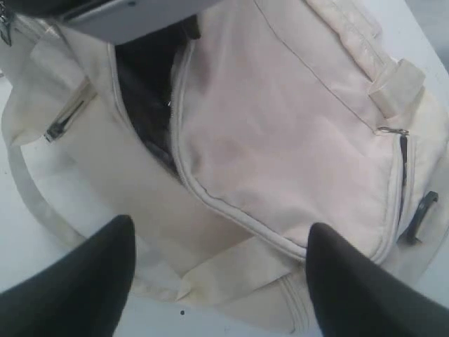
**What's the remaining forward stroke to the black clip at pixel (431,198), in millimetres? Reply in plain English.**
In the gripper's forward direction, the gap from the tips to the black clip at pixel (431,198) measures 162 mm.

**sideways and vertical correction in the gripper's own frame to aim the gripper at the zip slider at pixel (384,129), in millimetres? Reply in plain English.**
In the tool frame, pointing the fingers straight at the zip slider at pixel (384,129) calls for a shift of 183 mm right and 39 mm down.

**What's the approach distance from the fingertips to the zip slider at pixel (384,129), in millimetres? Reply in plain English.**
The along-axis distance from the fingertips to the zip slider at pixel (384,129) works out to 271 mm.

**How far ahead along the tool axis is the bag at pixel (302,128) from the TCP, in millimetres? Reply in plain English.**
Projected onto the approach axis, the distance from the fingertips to the bag at pixel (302,128) comes to 263 mm.

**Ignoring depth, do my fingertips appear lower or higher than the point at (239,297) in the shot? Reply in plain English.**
In the shot, the fingertips appear higher than the point at (239,297).

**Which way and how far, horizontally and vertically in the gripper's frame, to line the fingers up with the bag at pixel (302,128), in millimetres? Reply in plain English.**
The sideways and vertical offset from the gripper's axis to the bag at pixel (302,128) is 89 mm right and 35 mm down.

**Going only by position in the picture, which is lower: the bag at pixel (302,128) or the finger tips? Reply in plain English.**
The finger tips are lower in the picture.

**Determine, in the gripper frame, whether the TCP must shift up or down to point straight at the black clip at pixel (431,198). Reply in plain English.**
To aim directly at the black clip at pixel (431,198), the end effector must shift, in its own frame, down.

